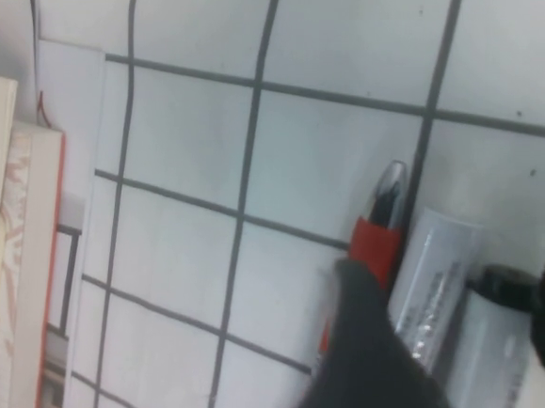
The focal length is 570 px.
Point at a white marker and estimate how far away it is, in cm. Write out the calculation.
Location: (432, 270)
Edge pixels: (403, 281), (458, 299)
Span in pixels = √((458 − 403)² + (299 − 281)²) = 58 px
Actual span ≈ 1.4 cm
Depth = focal length × actual span / span in pixels = 570 × 1.4 / 58 = 13.8 cm
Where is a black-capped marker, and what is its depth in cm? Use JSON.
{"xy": [499, 336], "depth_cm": 14.2}
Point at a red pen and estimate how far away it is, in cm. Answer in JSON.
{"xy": [374, 232], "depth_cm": 14.6}
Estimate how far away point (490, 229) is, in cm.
14.1
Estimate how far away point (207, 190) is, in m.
0.180
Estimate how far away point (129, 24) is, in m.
0.188
